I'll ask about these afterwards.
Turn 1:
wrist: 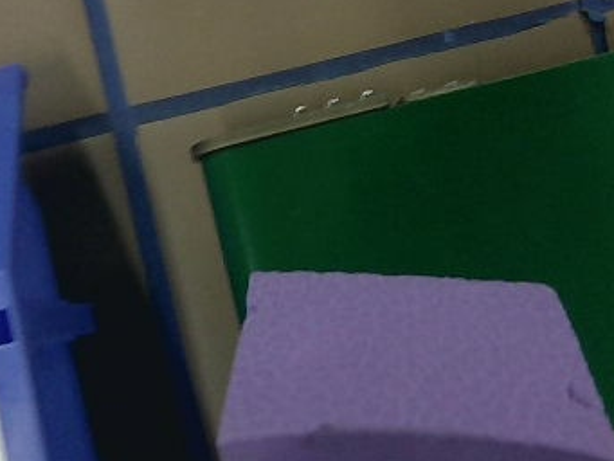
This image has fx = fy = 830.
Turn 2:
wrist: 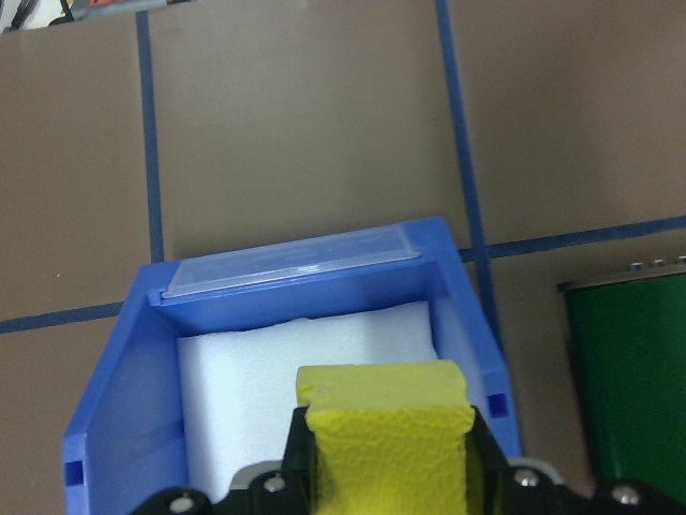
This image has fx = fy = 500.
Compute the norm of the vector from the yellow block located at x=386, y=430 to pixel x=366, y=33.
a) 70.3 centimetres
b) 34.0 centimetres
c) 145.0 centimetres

b) 34.0 centimetres

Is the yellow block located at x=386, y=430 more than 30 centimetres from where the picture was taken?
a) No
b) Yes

a) No

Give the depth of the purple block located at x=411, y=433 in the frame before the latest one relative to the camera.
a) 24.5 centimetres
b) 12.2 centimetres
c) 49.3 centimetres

b) 12.2 centimetres

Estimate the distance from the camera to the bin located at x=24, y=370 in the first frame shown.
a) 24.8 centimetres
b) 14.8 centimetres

a) 24.8 centimetres

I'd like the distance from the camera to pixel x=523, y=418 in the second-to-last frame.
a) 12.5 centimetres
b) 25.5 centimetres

a) 12.5 centimetres

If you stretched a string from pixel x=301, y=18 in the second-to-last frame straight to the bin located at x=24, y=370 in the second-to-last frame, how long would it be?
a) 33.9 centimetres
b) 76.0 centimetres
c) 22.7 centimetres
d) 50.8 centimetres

c) 22.7 centimetres

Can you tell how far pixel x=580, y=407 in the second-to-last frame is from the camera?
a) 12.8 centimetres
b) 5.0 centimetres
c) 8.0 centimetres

a) 12.8 centimetres

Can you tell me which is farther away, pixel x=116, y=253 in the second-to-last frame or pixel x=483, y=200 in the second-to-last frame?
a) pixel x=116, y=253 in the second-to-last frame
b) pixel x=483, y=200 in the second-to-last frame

a) pixel x=116, y=253 in the second-to-last frame

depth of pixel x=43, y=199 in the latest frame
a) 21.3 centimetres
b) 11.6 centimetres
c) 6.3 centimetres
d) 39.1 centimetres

d) 39.1 centimetres

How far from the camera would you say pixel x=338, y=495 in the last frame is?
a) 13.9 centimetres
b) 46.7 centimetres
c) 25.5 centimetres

a) 13.9 centimetres

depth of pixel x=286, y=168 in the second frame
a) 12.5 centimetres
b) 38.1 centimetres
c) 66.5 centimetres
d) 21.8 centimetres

b) 38.1 centimetres

